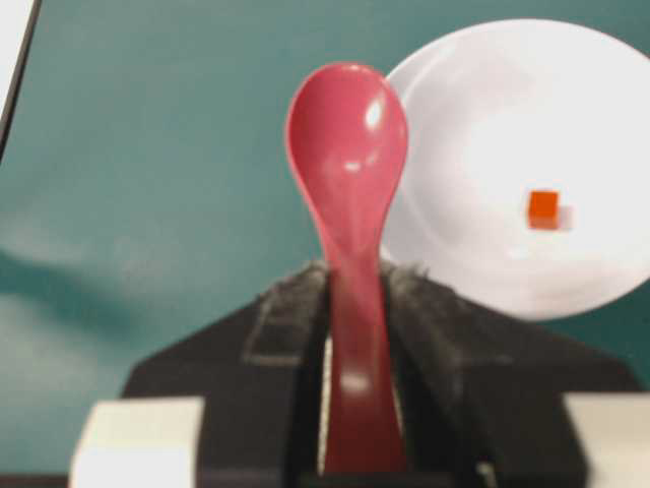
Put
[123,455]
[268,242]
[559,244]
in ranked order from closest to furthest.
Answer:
[123,455]
[559,244]
[268,242]

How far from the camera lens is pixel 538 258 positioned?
1.039ft

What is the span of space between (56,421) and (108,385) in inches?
1.28

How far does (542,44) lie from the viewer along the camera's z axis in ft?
1.084

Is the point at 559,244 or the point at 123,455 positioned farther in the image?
the point at 559,244

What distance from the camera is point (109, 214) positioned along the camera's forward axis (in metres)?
0.395

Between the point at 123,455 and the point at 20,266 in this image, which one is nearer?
the point at 123,455

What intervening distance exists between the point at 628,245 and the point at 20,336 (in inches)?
12.55

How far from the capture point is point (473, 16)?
408mm

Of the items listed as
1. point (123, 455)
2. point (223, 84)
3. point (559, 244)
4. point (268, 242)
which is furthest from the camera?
point (223, 84)

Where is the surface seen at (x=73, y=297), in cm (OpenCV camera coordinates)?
(-14.1, 2.5, 37.6)

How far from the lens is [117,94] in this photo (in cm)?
43.2

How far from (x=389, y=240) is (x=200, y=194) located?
0.455 ft

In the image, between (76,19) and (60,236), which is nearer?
(60,236)

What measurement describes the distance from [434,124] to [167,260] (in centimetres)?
16.6

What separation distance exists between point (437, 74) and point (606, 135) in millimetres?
90

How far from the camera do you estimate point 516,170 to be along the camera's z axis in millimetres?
343

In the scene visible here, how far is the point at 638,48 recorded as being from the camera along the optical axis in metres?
0.378

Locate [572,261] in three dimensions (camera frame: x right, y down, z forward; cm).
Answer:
(11.7, 0.4, 30.8)

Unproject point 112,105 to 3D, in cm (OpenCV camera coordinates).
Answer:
(-13.6, -9.6, 42.9)

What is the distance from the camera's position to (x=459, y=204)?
0.340 m

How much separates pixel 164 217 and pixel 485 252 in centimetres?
18.5

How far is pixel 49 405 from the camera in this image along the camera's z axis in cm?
35.2
